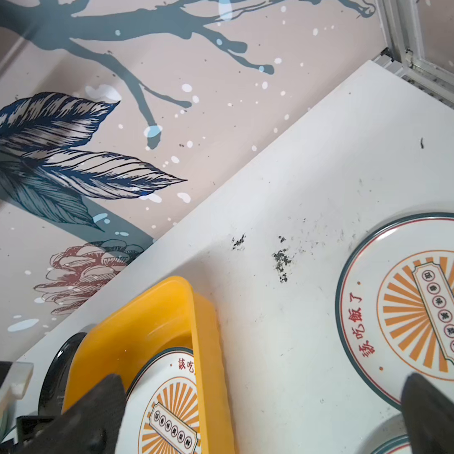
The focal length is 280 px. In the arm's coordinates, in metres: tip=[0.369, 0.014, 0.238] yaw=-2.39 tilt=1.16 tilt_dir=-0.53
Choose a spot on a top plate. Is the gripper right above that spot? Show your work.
Top plate: at (450, 306)
Where the gripper would land: (401, 419)
Gap right in the image ~ 0.066 m
Gap up in the image ~ 0.084 m
Image right, in the arm's axes = (cos(yaw), sin(yaw)) = (cos(-2.39), sin(-2.39)) = (-0.731, -0.683)
Image up, in the arm's axes = (-sin(yaw), cos(yaw)) = (0.683, -0.731)
Move = gap right * image right + gap up * image up = 0.066 * (-0.731, -0.683) + 0.084 * (0.683, -0.731) = (0.009, -0.106) m
Goal = tip + move = (0.369, 0.014) + (0.009, -0.106) = (0.378, -0.092) m
Length of the move = sqrt(0.009**2 + (-0.106)**2) = 0.106 m
Lined up (within 0.02 m)? 0.106 >= 0.02, so no
